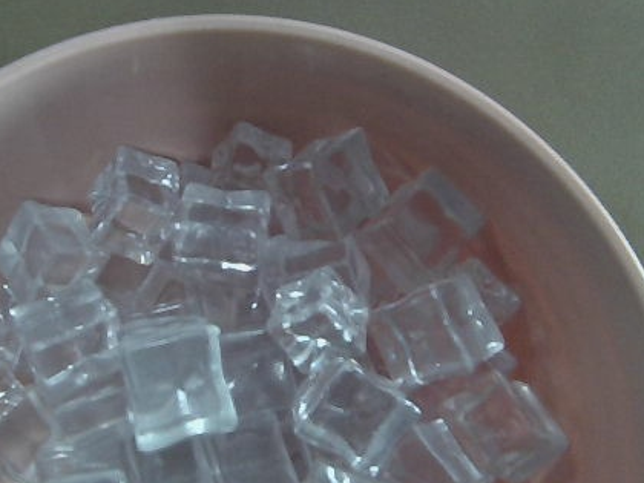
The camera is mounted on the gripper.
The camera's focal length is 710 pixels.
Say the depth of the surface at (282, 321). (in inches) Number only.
7.4

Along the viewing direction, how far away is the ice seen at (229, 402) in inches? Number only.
7.2

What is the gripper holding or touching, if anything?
No gripper is visible

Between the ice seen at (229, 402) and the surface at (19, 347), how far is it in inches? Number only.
2.5

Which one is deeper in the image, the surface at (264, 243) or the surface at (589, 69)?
surface at (589, 69)

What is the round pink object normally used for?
It is a container, normally used for holding things.

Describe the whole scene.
A round pink container holds a pile of clear cubes that look like ice, possibly made of plastic or acrylic. It sits on a plain grey-green surface and is partly cut off by the edges of the photo.

